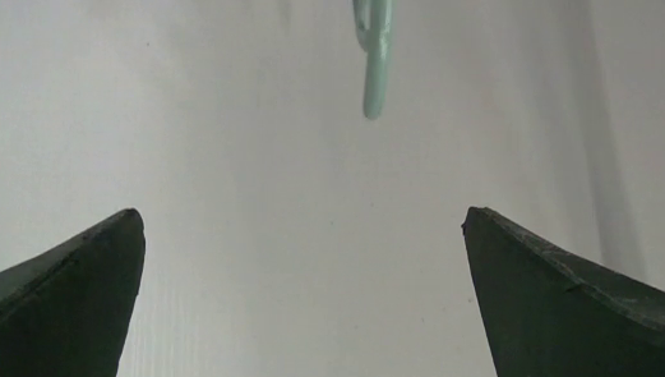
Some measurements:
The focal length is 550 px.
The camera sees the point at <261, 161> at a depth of thirty-two centimetres.
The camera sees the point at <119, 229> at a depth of thirteen centimetres.
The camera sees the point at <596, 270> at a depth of ten centimetres.
